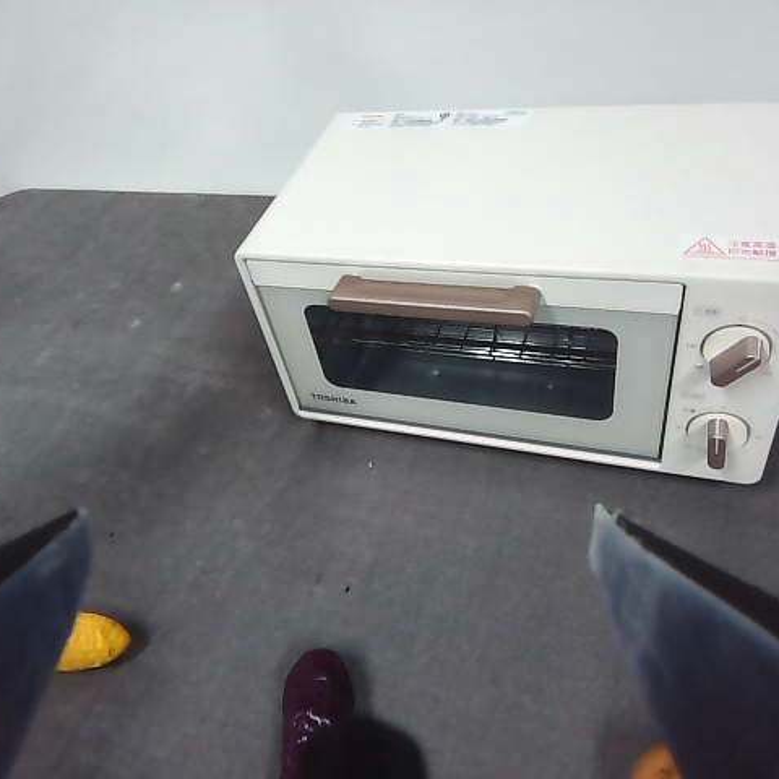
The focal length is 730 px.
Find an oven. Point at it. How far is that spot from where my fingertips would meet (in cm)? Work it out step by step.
Where the fingertips would meet: pixel (351, 528), depth: about 13.4 cm
Oven: pixel (536, 292), depth: about 44.6 cm
Forward = object depth - fingertip depth = 44.6 - 13.4 = 31.2 cm
Right of the fingertips: about 11.3 cm
Down from the fingertips: about -8.3 cm
Straight-line distance = sqrt(forward^2 + right^2 + down^2) = sqrt(31.2^2 + 11.3^2 + (-8.3)^2) = 34.2 cm
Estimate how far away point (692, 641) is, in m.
0.10
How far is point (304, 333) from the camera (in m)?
0.55
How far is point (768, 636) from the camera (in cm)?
8.9
